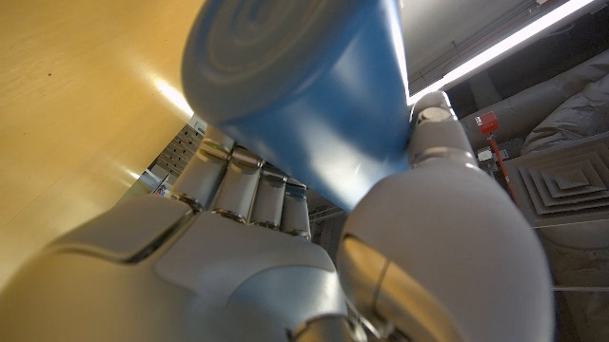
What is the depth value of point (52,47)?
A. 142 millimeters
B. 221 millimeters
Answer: B
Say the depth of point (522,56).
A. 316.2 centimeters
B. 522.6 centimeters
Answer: A
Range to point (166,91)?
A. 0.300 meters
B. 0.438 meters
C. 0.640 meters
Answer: C
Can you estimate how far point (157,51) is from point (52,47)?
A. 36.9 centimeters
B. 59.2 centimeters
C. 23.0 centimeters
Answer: C
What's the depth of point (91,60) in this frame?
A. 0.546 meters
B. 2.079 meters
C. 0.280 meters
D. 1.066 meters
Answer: C
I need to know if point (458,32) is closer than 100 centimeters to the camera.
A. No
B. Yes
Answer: A
